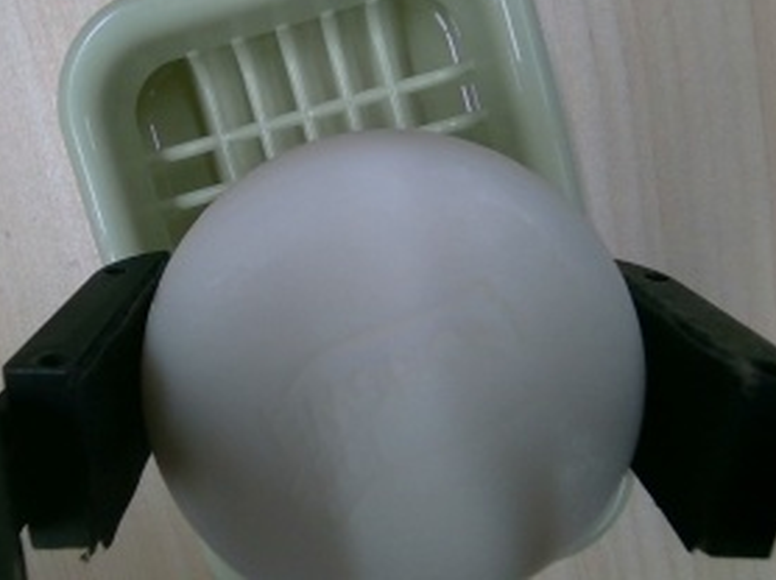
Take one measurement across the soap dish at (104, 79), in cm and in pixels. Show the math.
Real span ≈ 8.4 cm
Edge pixels: (59, 111), (546, 50)
Apparent span = √((546 − 59)² + (111 − 50)²) = 491 px
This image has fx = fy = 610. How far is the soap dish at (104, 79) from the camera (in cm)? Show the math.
Depth = focal length × real span ÷ apparent span = 610 × 8.4 ÷ 491 = 10.4 cm
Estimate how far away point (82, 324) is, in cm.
7.2
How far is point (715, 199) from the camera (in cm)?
13.9
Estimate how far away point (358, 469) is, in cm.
6.3
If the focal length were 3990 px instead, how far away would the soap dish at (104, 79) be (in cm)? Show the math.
Depth = focal length × real span ÷ apparent span = 3990 × 8.4 ÷ 491 = 68.3 cm
